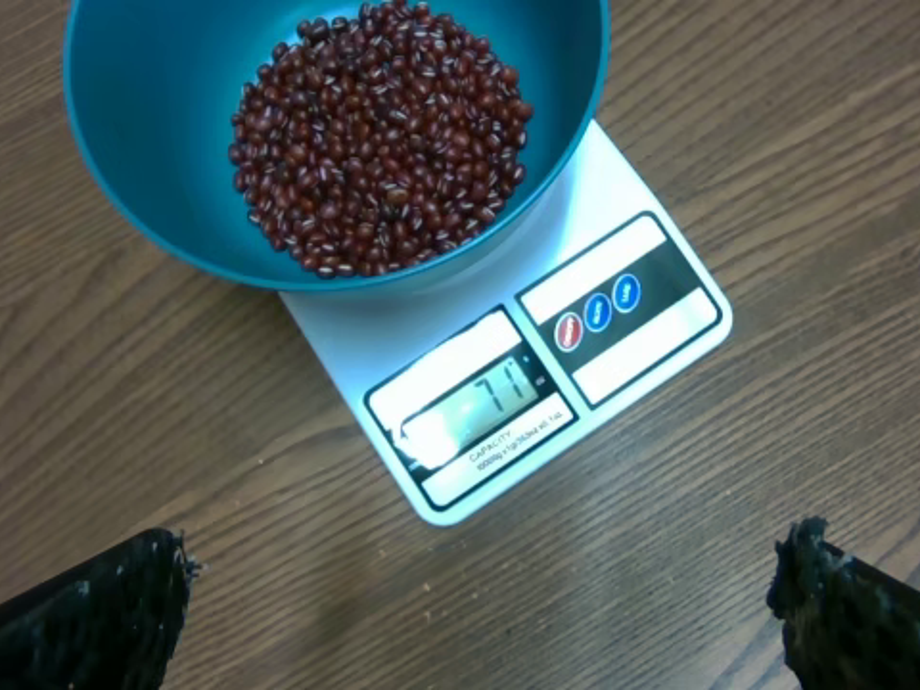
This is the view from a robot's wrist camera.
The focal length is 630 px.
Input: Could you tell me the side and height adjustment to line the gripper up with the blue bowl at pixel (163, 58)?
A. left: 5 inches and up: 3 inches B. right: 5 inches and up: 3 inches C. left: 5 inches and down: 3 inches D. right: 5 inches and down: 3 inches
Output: A
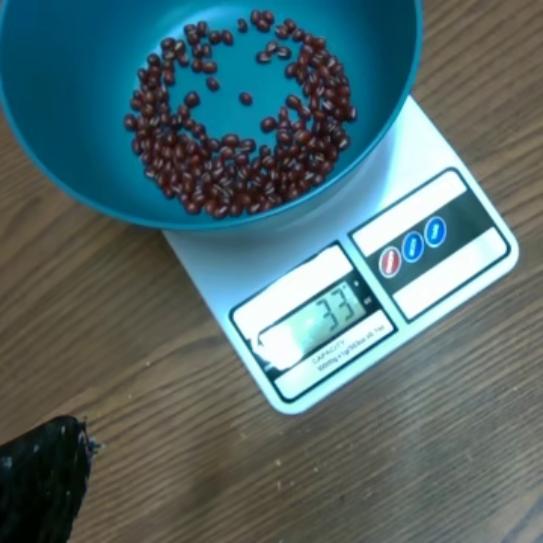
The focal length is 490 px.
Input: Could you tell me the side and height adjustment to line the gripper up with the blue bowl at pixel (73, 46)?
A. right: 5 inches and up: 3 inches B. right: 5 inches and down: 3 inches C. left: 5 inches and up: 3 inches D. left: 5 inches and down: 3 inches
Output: C
